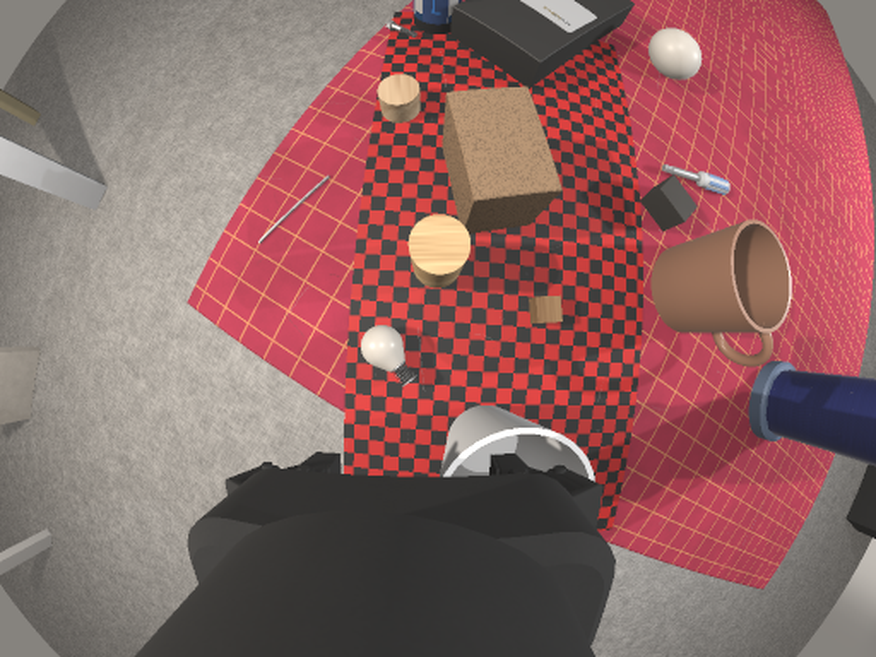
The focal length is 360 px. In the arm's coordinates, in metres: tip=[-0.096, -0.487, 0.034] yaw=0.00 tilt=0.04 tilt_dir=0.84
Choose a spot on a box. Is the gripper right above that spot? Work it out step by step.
Box: pixel (497, 158)
Where the gripper would land: (420, 410)
Offset right in the picture ~ 0.048 m
Offset up in the picture ~ 0.162 m
Picture right, in the arm's axes = (cos(yaw), sin(yaw)) = (cos(0.00), sin(0.00)) = (1.000, 0.000)
Picture up, in the arm's axes = (-sin(yaw), cos(yaw)) = (0.000, 1.000)
Move = offset right * picture right + offset up * picture up = 0.048 * (1.000, 0.000) + 0.162 * (0.000, 1.000) = (0.048, 0.162) m
Target = tip + move = (-0.096, -0.487) + (0.048, 0.162) = (-0.048, -0.325) m
Distance to move = sqrt(0.048**2 + 0.162**2) = 0.169 m
Lined up (within 0.02 m)? 0.169 >= 0.02, so no
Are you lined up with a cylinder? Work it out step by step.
Cylinder: pixel (438, 250)
Where the gripper would land: (420, 410)
Offset right in the picture ~ 0.014 m
Offset up in the picture ~ 0.106 m
Picture right, in the arm's axes = (cos(yaw), sin(yaw)) = (cos(0.00), sin(0.00)) = (1.000, 0.000)
Picture up, in the arm's axes = (-sin(yaw), cos(yaw)) = (0.000, 1.000)
Move = offset right * picture right + offset up * picture up = 0.014 * (1.000, 0.000) + 0.106 * (0.000, 1.000) = (0.014, 0.106) m
Target = tip + move = (-0.096, -0.487) + (0.014, 0.106) = (-0.082, -0.381) m
Distance to move = sqrt(0.014**2 + 0.106**2) = 0.107 m
Lined up (within 0.02 m)? 0.107 >= 0.02, so no
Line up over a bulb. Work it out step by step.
Bulb: pixel (387, 351)
Where the gripper would land: (420, 410)
Offset right in the picture ~ -0.021 m
Offset up in the picture ~ 0.047 m
Picture right, in the arm's axes = (cos(yaw), sin(yaw)) = (cos(0.00), sin(0.00)) = (1.000, 0.000)
Picture up, in the arm's axes = (-sin(yaw), cos(yaw)) = (0.000, 1.000)
Move = offset right * picture right + offset up * picture up = -0.021 * (1.000, 0.000) + 0.047 * (0.000, 1.000) = (-0.021, 0.047) m
Target = tip + move = (-0.096, -0.487) + (-0.021, 0.047) = (-0.117, -0.440) m
Distance to move = sqrt((-0.021)**2 + 0.047**2) = 0.051 m
Lined up to begin with (within 0.02 m)? 0.051 >= 0.02, so no
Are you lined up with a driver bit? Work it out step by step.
Driver bit: pixel (293, 209)
Where the gripper would land: (420, 410)
Offset right in the picture ~ -0.102 m
Offset up in the picture ~ 0.160 m
Picture right, in the arm's axes = (cos(yaw), sin(yaw)) = (cos(0.00), sin(0.00)) = (1.000, 0.000)
Picture up, in the arm's axes = (-sin(yaw), cos(yaw)) = (0.000, 1.000)
Move = offset right * picture right + offset up * picture up = -0.102 * (1.000, 0.000) + 0.160 * (0.000, 1.000) = (-0.102, 0.160) m
Target = tip + move = (-0.096, -0.487) + (-0.102, 0.160) = (-0.198, -0.327) m
Distance to move = sqrt((-0.102)**2 + 0.160**2) = 0.190 m
Lined up (within 0.02 m)? 0.190 >= 0.02, so no
